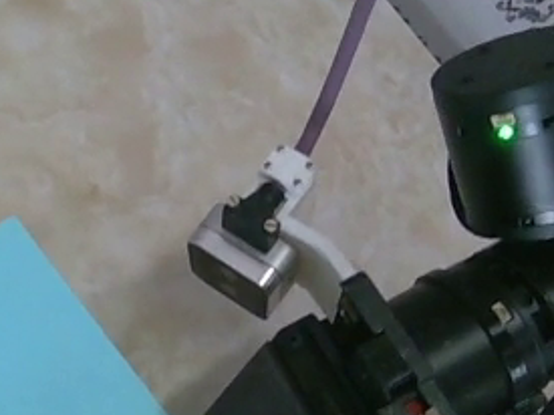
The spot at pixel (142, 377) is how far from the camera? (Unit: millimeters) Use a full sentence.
The estimated depth of the spot at pixel (142, 377) from the camera is 347 mm.

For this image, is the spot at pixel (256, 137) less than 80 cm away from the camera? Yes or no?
yes

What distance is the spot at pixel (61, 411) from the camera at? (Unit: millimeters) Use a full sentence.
The z-distance from the camera to the spot at pixel (61, 411) is 297 mm.

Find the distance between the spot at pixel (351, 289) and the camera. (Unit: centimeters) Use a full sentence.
The depth of the spot at pixel (351, 289) is 27.9 cm.

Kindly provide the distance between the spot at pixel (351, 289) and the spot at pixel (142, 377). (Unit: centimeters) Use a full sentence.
The distance from the spot at pixel (351, 289) to the spot at pixel (142, 377) is 11.9 cm.

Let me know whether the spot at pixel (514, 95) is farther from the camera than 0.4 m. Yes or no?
no

